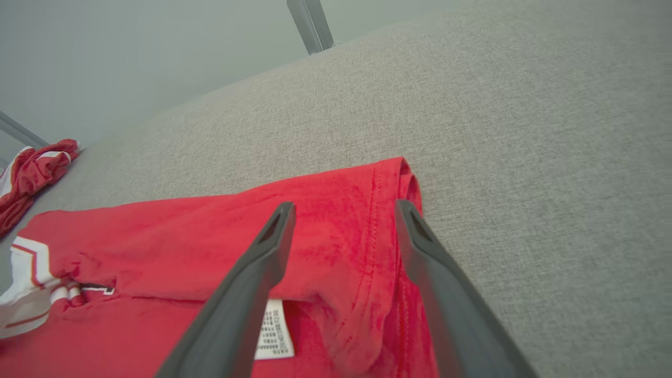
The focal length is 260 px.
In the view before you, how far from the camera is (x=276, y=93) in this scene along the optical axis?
0.308m

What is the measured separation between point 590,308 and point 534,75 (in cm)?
16.8

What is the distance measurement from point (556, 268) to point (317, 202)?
0.133 meters

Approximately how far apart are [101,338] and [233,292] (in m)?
0.192

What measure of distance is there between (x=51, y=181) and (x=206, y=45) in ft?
1.373

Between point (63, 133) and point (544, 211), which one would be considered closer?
point (544, 211)

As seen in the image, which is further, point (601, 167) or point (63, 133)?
point (63, 133)

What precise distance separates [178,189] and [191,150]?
5.7 centimetres

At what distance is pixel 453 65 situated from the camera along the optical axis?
23.0 cm

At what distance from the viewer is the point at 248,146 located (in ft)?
0.836

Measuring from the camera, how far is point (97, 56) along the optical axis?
1.979ft

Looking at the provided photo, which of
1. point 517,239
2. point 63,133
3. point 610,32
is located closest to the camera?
point 517,239

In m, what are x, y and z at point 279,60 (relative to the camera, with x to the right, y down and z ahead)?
(-0.139, -0.321, 0.641)

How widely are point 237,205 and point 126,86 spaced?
2.410 ft

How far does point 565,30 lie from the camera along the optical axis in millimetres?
215

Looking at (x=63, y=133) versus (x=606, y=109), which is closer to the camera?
(x=606, y=109)

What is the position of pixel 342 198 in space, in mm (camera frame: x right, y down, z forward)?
(5, 7, 171)

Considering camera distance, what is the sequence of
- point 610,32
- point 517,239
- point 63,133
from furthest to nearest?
point 63,133 → point 610,32 → point 517,239

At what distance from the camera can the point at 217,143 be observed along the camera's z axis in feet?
0.916

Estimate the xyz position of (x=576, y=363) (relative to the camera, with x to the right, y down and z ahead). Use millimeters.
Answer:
(101, 73, 102)

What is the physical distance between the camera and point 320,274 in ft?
0.463

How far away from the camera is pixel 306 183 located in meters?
0.185

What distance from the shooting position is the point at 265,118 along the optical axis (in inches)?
10.88
